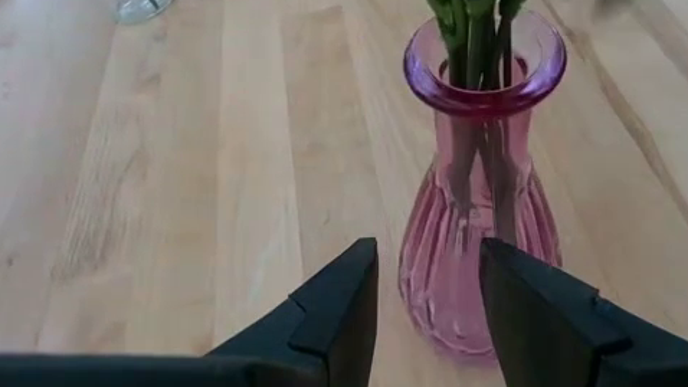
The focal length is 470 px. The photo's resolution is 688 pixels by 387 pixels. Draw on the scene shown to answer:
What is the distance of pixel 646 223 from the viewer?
0.702 feet

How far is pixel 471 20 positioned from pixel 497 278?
55 millimetres

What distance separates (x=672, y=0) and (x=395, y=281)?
0.270m

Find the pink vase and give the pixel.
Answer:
(481, 209)

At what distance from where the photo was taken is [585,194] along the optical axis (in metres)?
0.230

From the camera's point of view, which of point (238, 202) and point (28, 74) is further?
point (28, 74)

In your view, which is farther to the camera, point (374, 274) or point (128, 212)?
point (128, 212)

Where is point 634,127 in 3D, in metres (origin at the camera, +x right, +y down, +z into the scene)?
(0.163, -0.037, 0.245)

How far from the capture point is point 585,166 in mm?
239

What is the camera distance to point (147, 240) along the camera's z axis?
11.06 inches

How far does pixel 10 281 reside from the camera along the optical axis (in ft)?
0.943

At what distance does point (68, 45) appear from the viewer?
1.375 feet

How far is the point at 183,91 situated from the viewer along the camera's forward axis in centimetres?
35.1

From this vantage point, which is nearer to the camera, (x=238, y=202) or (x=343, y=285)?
(x=343, y=285)

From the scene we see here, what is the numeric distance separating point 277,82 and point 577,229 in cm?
21.9

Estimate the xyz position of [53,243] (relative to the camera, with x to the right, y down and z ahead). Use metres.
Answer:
(-0.172, 0.030, 0.296)

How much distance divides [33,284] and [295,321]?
0.274 m

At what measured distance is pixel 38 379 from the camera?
3.8 centimetres
